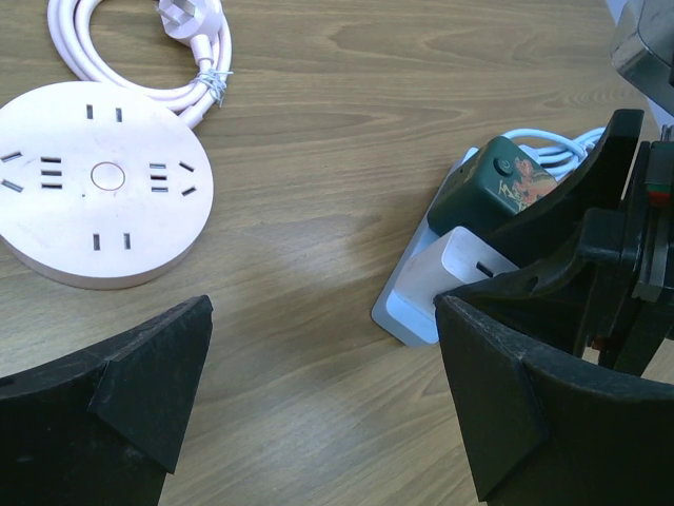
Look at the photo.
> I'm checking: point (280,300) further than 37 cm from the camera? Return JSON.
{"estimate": false}
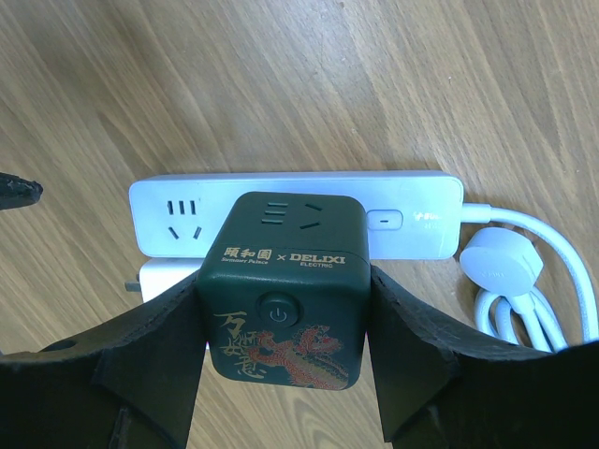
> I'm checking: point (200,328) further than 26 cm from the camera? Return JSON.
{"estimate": false}
